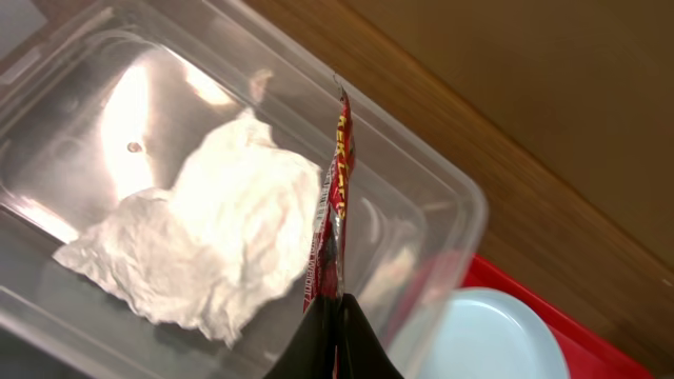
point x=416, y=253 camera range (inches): 12
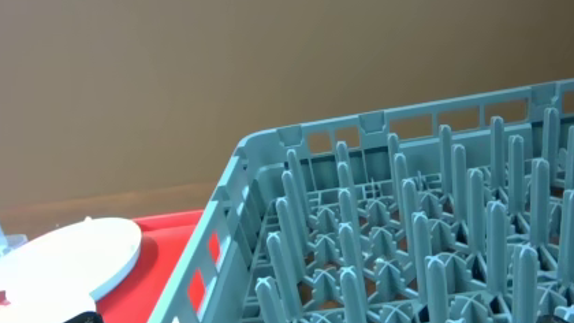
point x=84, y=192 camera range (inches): 29
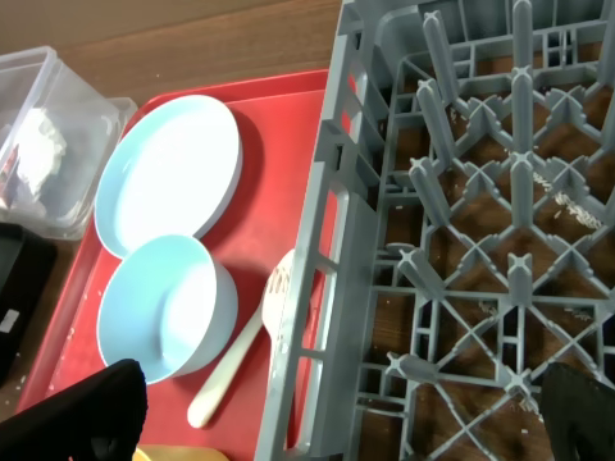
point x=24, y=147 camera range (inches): 17
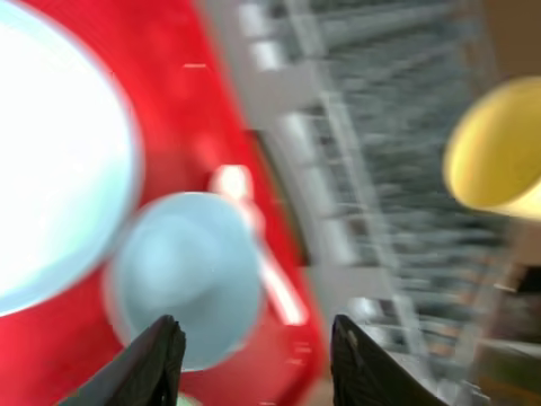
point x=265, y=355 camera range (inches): 13
